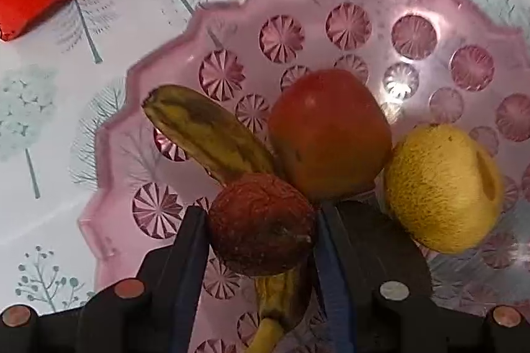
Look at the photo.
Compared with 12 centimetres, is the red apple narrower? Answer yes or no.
yes
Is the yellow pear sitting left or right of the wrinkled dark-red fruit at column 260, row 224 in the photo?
right
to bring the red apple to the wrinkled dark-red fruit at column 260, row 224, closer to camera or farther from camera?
closer
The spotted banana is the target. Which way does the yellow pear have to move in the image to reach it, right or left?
left
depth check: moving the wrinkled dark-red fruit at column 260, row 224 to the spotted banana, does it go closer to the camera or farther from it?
farther
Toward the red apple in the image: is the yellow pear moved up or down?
up
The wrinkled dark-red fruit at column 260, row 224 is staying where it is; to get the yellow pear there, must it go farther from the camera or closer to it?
closer
